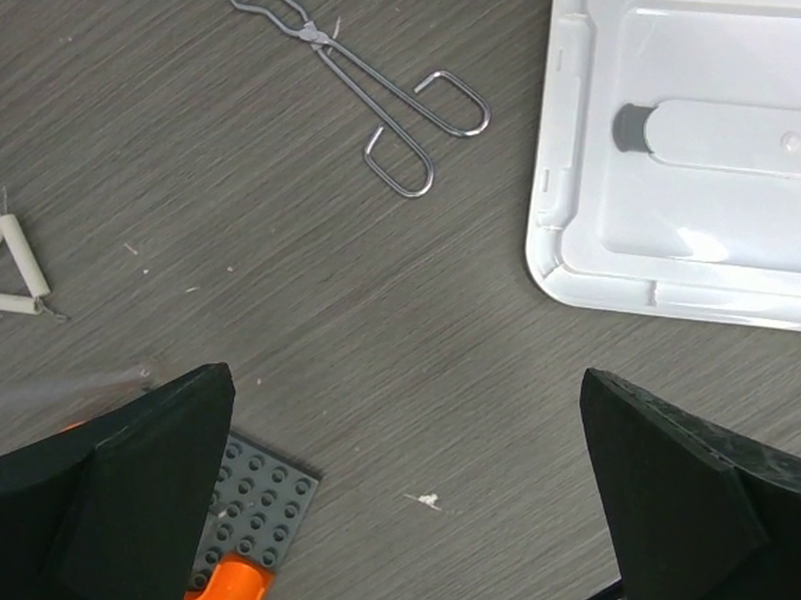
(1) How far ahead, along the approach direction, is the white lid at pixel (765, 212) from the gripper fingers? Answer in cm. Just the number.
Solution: 18.2
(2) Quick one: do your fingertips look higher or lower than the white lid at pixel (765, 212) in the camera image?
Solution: lower
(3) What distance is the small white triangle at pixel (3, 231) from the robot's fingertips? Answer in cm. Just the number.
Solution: 34.9
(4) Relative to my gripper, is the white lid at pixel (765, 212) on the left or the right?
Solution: right
